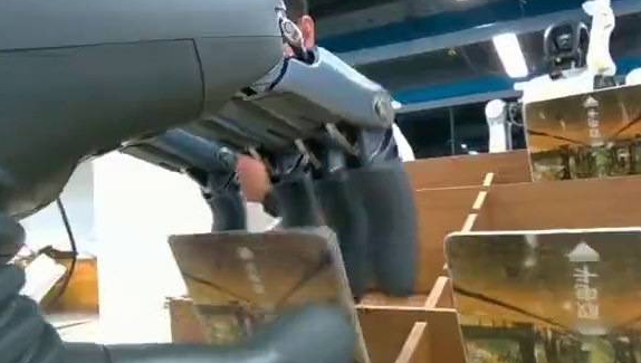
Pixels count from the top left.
Camera-to-surface at (x=567, y=318) range?
3.7 in
Does this frame include the upright card? Reply YES or NO.
YES
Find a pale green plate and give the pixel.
not in frame
Give a pixel on a can, and its distance along the optical axis in inches.
not found
